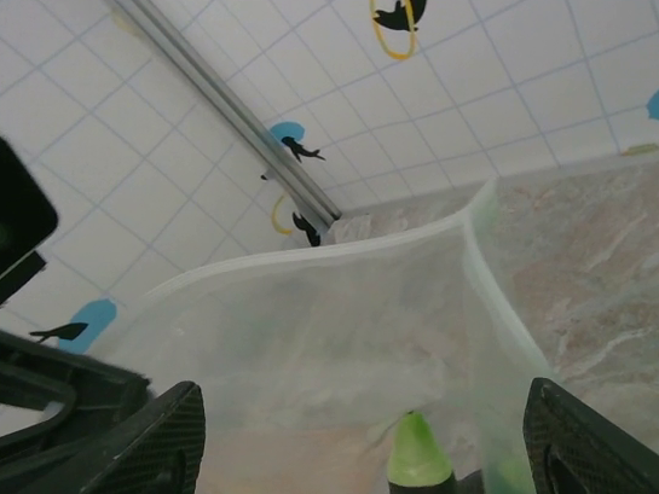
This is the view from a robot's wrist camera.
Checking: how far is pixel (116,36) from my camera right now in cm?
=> 65.8 cm.
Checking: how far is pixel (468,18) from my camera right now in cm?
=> 47.2 cm.
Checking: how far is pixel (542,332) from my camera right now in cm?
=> 40.3 cm.
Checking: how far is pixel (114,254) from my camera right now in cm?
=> 64.0 cm.
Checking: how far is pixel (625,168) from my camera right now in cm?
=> 46.4 cm.
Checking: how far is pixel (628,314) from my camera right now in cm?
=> 36.2 cm.
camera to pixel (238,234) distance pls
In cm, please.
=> 76.2 cm.
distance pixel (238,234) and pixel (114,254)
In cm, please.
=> 18.9 cm.
